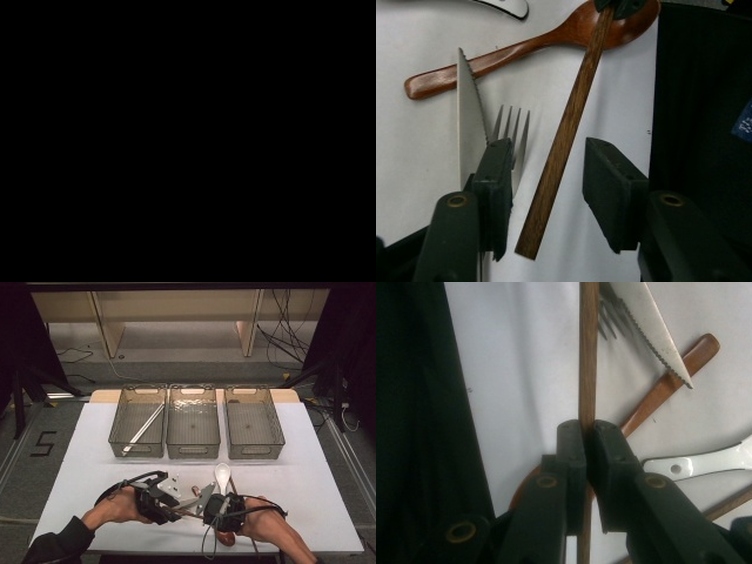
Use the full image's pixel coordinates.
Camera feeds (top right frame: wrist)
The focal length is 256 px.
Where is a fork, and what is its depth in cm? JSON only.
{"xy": [523, 145], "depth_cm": 16.9}
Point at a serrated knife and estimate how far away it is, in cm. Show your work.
Position in the image: (470, 117)
Edge pixels: (457, 118), (483, 118)
Apparent span = 483 − 457 = 26 px
Actual span ≈ 1.6 cm
Distance = focal length × actual span / apparent span = 256 × 1.6 / 26 = 15.8 cm
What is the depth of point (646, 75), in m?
0.182
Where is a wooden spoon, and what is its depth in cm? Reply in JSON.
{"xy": [531, 47], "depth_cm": 17.2}
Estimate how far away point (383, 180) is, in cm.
16.2
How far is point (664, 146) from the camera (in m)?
0.208
